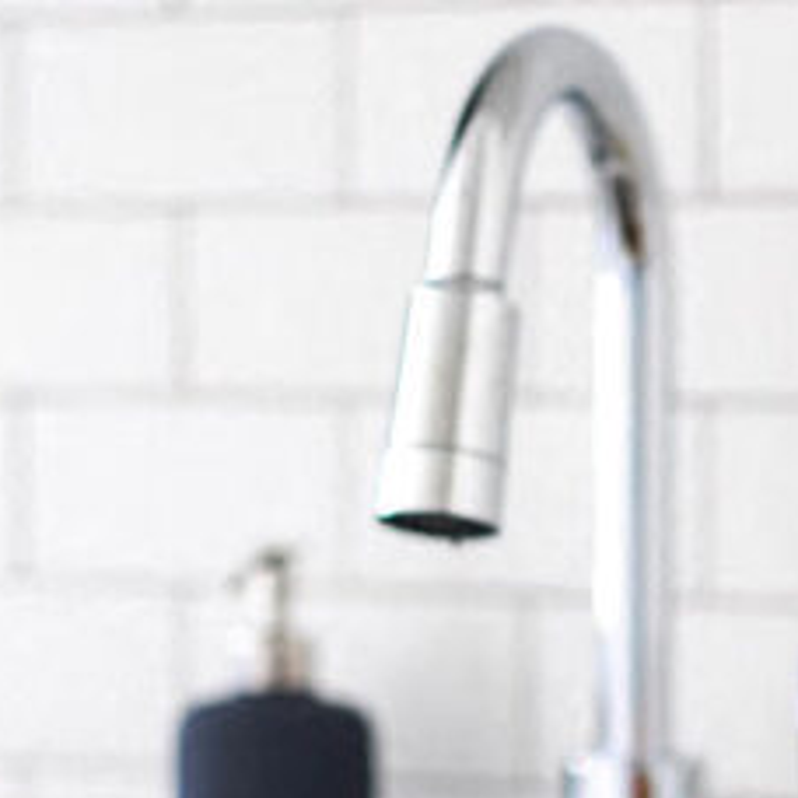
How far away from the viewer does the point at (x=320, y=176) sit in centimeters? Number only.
189
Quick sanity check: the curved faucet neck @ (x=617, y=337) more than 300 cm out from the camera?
no
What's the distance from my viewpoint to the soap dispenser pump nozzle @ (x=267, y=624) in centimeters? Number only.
180
